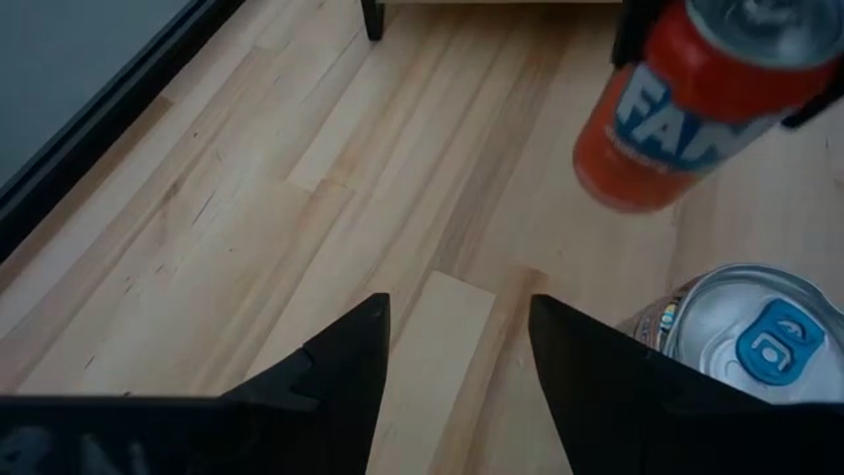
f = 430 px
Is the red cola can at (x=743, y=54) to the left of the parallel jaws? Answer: No
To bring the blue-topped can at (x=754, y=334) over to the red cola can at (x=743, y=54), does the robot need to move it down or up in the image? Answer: Up
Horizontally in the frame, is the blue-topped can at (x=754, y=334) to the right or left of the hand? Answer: Right
